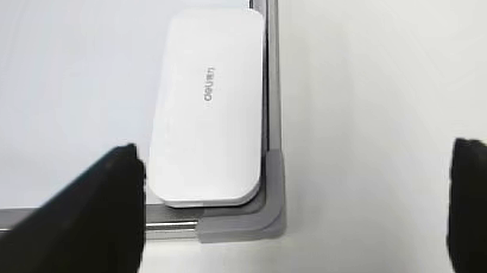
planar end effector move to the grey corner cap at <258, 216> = Left 2 cm and down 13 cm
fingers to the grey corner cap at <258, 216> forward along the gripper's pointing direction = 15 cm
